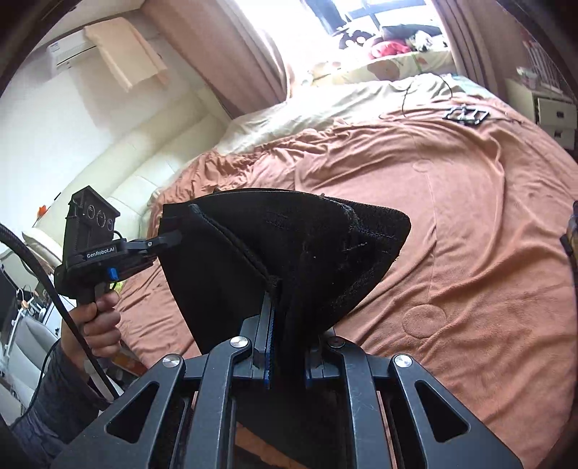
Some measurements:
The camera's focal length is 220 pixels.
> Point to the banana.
Not found.
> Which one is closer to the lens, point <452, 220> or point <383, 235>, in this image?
point <383, 235>
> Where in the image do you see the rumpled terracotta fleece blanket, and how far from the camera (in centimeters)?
<470, 235>, 22.5 cm
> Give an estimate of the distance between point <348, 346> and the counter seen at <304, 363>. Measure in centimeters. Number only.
Not in the image.
